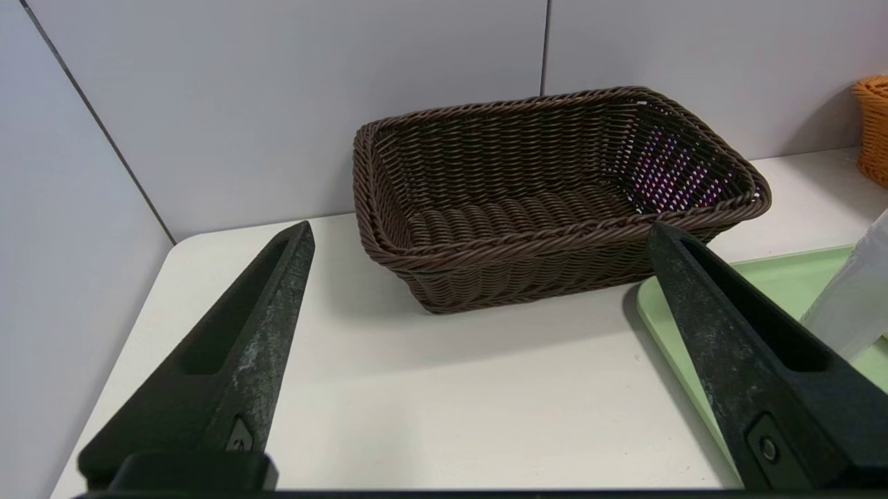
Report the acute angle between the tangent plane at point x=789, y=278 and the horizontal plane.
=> About 3°.
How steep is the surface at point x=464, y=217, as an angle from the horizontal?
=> About 1°.
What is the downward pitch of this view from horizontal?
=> About 42°.
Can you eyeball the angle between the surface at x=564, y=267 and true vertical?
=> About 21°.
